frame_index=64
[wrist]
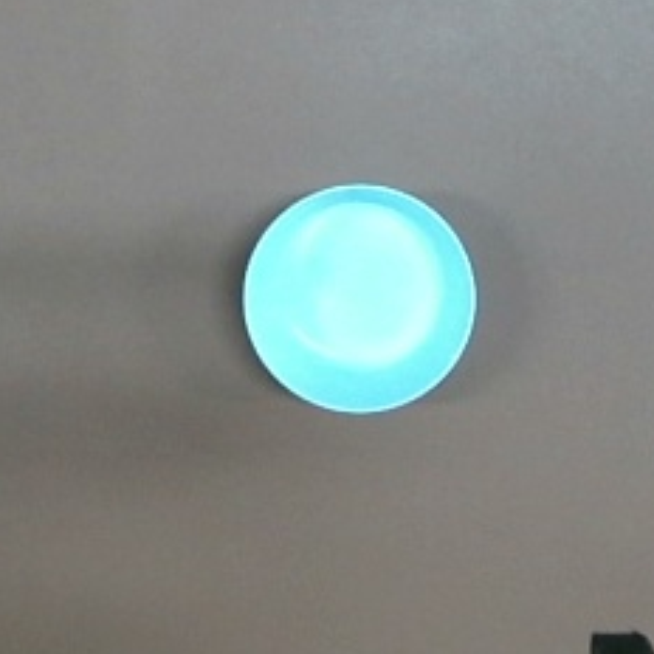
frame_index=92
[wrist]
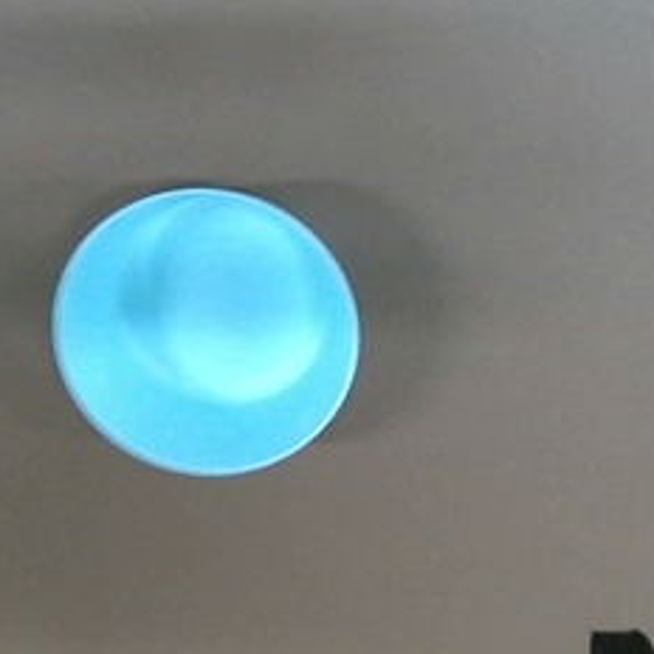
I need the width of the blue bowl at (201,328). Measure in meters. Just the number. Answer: 0.13
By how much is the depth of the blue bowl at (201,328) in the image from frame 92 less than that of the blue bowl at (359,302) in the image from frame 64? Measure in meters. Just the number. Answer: 0.13
